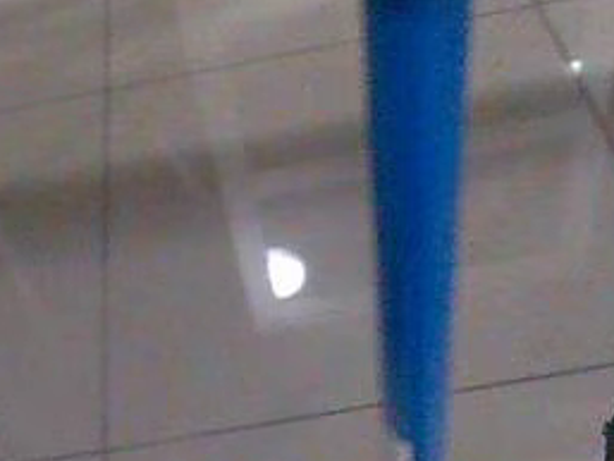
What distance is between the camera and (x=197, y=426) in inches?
34.00

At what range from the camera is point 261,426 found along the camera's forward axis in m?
0.854

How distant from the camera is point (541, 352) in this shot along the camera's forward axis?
2.799 feet

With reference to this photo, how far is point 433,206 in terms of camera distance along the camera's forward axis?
0.639ft

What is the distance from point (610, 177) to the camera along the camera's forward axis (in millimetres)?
962

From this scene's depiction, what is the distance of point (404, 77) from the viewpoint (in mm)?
170

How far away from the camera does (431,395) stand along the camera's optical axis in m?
0.254

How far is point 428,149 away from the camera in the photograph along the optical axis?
18.2 cm

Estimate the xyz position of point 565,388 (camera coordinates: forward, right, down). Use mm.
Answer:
(826, 220, 136)

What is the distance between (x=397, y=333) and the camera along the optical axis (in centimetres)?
23.0
